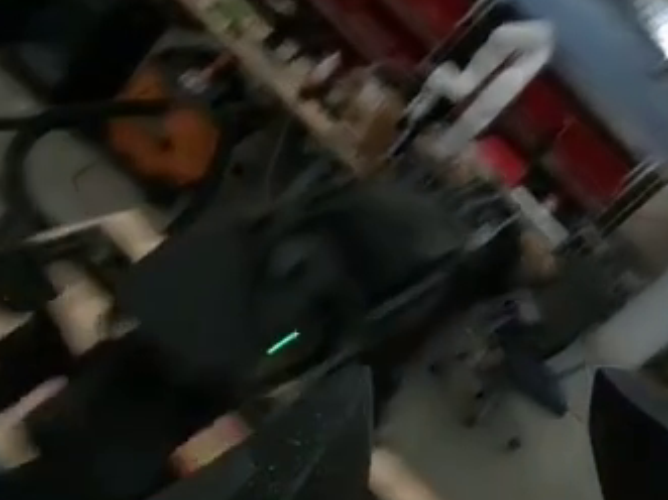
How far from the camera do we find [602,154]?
442.0cm

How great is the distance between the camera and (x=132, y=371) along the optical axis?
302 millimetres

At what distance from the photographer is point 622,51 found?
14.162 ft

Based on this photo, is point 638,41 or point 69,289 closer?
point 69,289

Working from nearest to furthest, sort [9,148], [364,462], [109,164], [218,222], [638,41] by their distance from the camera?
[364,462] < [218,222] < [9,148] < [109,164] < [638,41]

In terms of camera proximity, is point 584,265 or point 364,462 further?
point 584,265

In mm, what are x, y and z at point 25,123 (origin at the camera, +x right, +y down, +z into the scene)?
(-1089, -447, 2532)

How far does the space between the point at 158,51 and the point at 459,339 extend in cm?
227.9

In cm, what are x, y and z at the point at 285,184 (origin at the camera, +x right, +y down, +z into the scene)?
(-23.9, -34.0, 352.4)

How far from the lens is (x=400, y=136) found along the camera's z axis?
2876 mm

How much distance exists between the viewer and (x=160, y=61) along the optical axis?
2.94m

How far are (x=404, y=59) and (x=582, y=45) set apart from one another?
49.30 inches

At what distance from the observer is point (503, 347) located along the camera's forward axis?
3.76 meters

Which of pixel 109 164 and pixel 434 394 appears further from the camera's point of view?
pixel 434 394

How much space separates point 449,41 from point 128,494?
4.19 metres

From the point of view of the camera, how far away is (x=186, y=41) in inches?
119.97

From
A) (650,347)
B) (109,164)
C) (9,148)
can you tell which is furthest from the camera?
(650,347)

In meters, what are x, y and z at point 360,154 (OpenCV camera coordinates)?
(0.128, -0.430, 2.992)

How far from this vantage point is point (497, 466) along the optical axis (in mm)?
3463

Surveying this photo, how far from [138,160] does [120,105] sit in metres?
0.24

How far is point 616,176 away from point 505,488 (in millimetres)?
2364

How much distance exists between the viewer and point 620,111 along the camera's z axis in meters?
4.38

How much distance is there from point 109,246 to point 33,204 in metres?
1.68
